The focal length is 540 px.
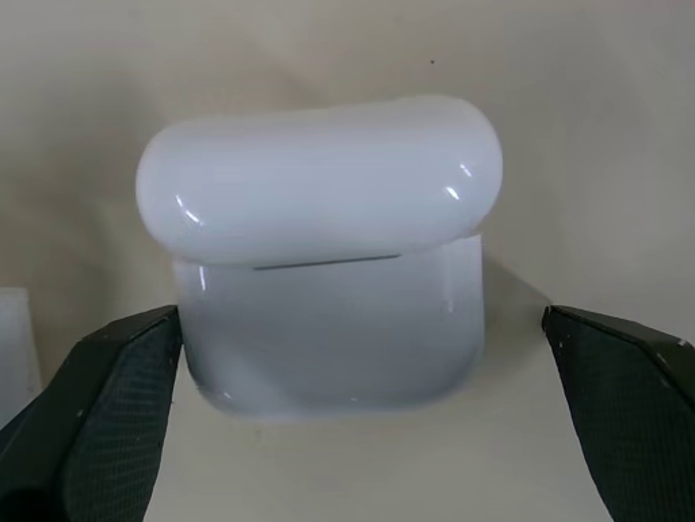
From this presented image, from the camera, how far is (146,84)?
0.101 meters

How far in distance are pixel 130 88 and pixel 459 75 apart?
6.2 centimetres

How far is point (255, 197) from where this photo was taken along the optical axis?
0.074 meters

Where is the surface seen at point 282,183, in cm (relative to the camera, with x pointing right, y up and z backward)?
(-0.9, 1.1, -7.4)

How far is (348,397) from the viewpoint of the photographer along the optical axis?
85 millimetres

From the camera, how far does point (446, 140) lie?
73mm

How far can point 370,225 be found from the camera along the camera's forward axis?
0.077m

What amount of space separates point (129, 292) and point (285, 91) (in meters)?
0.050

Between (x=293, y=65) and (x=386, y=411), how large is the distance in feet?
0.212

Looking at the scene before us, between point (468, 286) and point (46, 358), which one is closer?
point (468, 286)

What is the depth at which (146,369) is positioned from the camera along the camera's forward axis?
7.5 cm

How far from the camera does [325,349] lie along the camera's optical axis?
0.082 meters

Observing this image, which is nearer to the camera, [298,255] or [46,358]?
[298,255]

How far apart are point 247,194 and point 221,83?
37 millimetres

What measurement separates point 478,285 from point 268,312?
34mm

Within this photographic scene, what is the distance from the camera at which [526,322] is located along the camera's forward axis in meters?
0.103

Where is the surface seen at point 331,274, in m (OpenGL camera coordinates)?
(-0.003, -0.002, -0.080)

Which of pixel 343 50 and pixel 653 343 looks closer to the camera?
pixel 653 343

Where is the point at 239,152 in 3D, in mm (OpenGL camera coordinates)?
(-15, 15, -74)

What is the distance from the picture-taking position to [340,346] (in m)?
0.082
